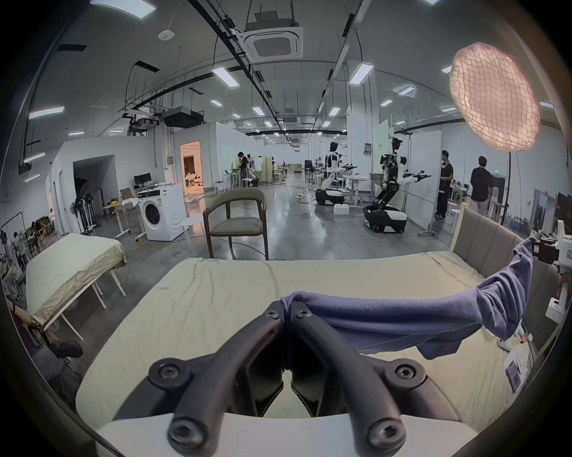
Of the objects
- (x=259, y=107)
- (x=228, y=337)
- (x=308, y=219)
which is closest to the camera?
(x=228, y=337)

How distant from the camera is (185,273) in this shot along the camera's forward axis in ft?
2.74

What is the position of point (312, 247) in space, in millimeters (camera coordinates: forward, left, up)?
(2160, -342, -237)

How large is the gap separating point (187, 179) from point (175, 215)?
18.204 ft

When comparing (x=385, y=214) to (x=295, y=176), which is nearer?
(x=385, y=214)

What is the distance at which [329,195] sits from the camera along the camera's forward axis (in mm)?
3826

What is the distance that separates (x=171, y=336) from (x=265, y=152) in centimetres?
779.1

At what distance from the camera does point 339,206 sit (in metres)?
3.36

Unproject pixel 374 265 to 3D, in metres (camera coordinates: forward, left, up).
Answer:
(0.876, -0.510, -0.210)

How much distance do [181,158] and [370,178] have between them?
7.40m

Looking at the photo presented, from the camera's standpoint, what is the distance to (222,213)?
379.7 centimetres

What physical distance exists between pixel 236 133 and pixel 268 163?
211.1cm

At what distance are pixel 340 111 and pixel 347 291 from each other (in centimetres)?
749.3

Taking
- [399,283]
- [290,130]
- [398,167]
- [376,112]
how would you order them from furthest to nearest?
[290,130] → [376,112] → [398,167] → [399,283]

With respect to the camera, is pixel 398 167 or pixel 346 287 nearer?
pixel 346 287

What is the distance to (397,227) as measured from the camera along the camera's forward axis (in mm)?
2333

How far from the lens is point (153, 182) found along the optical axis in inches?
222.71

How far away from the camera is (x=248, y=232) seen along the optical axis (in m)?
1.48

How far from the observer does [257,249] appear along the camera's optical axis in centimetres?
208.3

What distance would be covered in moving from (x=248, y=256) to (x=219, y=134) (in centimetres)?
627.3

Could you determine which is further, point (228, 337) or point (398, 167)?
point (398, 167)

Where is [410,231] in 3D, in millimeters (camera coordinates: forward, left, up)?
(2473, -2189, -39)

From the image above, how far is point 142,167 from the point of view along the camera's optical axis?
4.99 metres
